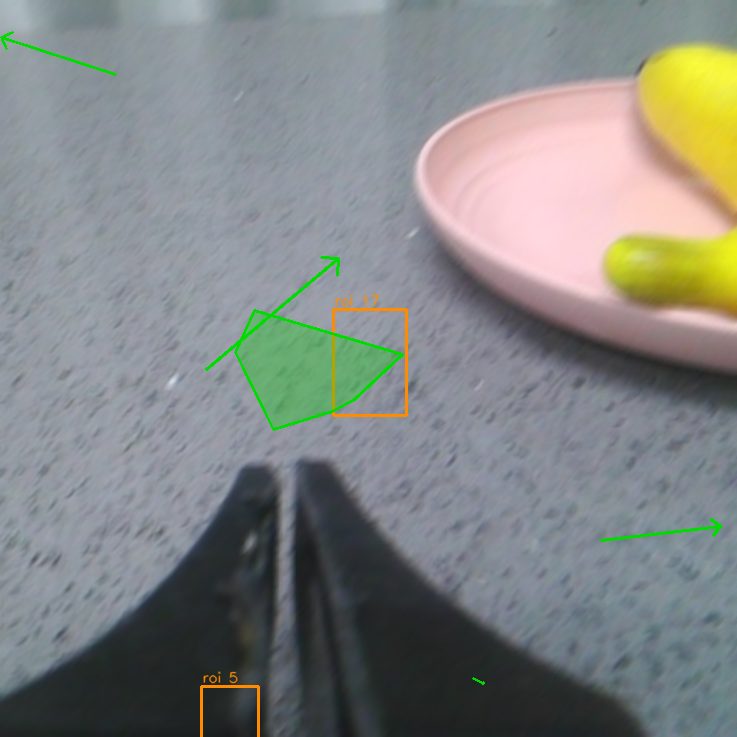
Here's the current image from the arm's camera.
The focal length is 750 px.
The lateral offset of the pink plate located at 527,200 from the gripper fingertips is 10.0 cm to the right.
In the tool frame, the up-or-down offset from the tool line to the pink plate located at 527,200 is 1.8 cm up.
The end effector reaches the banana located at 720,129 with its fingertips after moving 15.4 cm to the right, 4.7 cm up and 17.3 cm forward.
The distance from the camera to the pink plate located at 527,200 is 30.0 cm.
